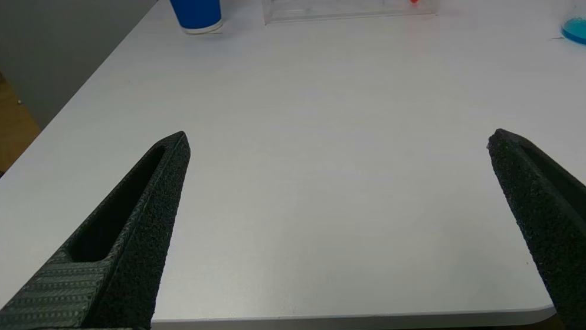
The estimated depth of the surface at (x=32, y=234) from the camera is 29.4 cm.
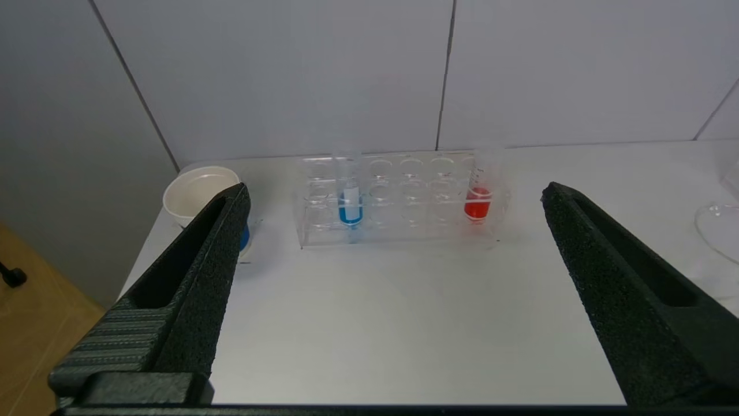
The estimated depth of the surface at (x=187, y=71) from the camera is 46.9 cm.
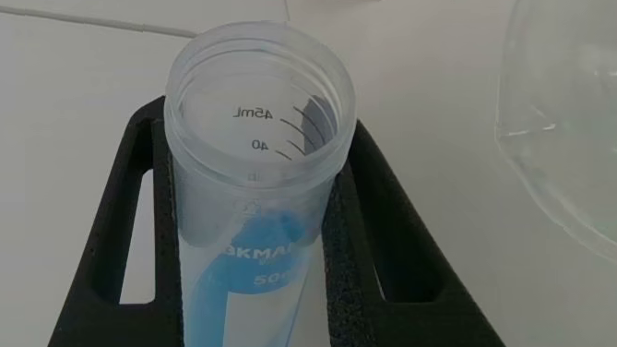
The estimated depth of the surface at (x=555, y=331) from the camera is 28.2 cm.
